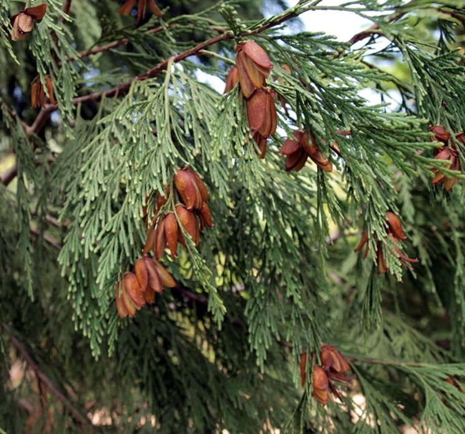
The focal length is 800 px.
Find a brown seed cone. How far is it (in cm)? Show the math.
Pixel: (171, 233)
Opposite edges: (170, 213), (173, 257)
Span in the image = sqrt((173 - 170)^2 + (257 - 213)^2) = 44 px
True span ≈ 1.9 cm
Distance from the camera = focal length * true span / span in the image = 800 * 1.9 / 44 = 34.5 cm
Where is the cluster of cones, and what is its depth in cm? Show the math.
Pixel: (254, 90)
Opposite edges: (246, 42), (263, 157)
Span in the image = sqrt((263 - 246)^2 + (157 - 42)^2) = 116 px
True span ≈ 4.8 cm
Distance from the camera = focal length * true span / span in the image = 800 * 4.8 / 116 = 33.1 cm
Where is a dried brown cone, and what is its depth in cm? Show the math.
Pixel: (251, 67)
Opposite edges: (249, 97), (252, 40)
Span in the image = sqrt((252 - 249)^2 + (97 - 40)^2) = 57 px
True span ≈ 2.3 cm
Distance from the camera = focal length * true span / span in the image = 800 * 2.3 / 57 = 32.3 cm
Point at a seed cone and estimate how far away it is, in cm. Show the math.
Pixel: (26, 20)
Opposite edges: (11, 35), (45, 3)
Span in the image = sqrt((45 - 11)^2 + (35 - 3)^2) = 47 px
True span ≈ 2.2 cm
Distance from the camera = focal length * true span / span in the image = 800 * 2.2 / 47 = 37.4 cm
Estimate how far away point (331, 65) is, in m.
0.344
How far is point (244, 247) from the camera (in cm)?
45.9
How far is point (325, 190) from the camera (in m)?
0.362
